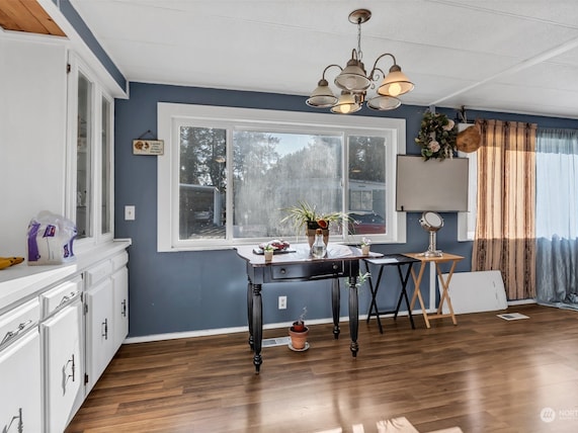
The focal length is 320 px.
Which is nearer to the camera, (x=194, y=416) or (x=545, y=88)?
(x=194, y=416)

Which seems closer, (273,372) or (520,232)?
(273,372)

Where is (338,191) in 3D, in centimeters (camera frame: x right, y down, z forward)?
(55, -28, 355)

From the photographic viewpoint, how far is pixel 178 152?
10.2 feet

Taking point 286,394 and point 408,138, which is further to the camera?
point 408,138

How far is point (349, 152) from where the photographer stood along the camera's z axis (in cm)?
357

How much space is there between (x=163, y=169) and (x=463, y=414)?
9.70 ft

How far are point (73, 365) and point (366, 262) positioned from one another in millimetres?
2402

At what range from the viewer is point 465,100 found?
3.58 meters

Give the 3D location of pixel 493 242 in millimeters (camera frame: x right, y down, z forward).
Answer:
(2487, 313, 3862)

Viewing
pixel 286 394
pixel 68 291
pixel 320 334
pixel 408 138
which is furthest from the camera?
pixel 408 138

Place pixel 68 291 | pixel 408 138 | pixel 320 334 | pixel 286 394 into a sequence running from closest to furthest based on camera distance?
pixel 68 291 → pixel 286 394 → pixel 320 334 → pixel 408 138

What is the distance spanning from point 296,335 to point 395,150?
90.9 inches

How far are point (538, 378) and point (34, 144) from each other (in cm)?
367

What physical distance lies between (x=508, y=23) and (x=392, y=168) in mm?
1784

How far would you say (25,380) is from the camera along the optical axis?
1.33 metres

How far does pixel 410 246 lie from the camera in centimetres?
369

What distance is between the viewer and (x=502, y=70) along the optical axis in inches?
109

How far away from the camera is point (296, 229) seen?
342 centimetres

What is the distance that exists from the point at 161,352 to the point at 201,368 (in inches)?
20.0

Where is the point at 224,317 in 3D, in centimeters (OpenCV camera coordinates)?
(-64, 99, 315)

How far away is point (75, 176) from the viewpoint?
2041 mm

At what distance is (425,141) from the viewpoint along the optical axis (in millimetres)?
3563
